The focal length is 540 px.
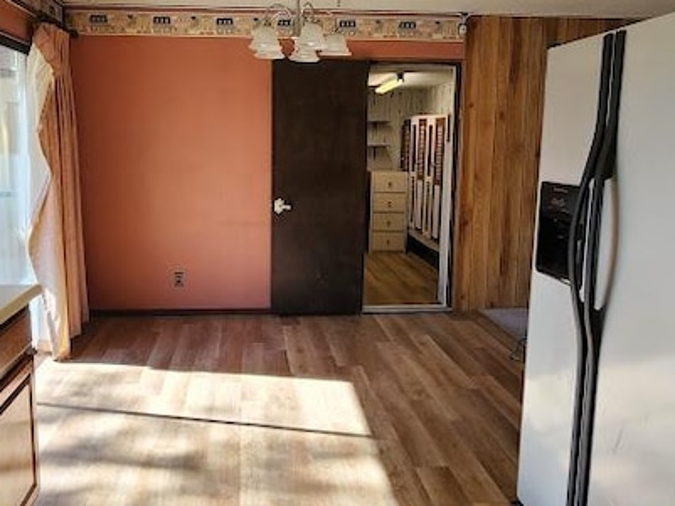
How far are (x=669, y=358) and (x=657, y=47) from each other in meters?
0.81

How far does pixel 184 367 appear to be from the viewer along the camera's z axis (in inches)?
137

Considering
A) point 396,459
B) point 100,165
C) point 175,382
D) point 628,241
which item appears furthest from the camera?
point 100,165

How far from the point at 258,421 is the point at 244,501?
64 cm

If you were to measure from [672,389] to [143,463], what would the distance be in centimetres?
206

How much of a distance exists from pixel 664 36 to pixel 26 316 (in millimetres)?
2168

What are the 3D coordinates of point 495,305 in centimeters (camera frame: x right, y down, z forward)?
(133, 42, 484)

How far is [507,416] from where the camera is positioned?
3096 millimetres

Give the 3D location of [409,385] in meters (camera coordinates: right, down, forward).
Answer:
(0.42, 0.78, 3.39)

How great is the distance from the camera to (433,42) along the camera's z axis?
171 inches

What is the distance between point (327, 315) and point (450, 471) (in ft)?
7.01

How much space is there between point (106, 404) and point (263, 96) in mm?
2504

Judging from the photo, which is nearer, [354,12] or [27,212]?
[27,212]

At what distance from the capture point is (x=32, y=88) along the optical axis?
3207 millimetres

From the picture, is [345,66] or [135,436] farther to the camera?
[345,66]

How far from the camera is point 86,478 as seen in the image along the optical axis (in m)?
2.34

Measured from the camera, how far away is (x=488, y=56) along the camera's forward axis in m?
4.39

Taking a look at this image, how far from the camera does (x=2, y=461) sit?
1.72 meters

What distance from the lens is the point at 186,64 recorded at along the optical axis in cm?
402

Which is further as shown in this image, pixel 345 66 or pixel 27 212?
pixel 345 66

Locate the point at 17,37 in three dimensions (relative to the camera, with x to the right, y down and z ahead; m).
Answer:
(-1.98, -1.33, 3.07)

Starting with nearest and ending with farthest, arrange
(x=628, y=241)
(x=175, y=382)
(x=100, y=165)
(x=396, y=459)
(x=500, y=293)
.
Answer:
(x=628, y=241), (x=396, y=459), (x=175, y=382), (x=100, y=165), (x=500, y=293)

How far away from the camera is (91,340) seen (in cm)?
382
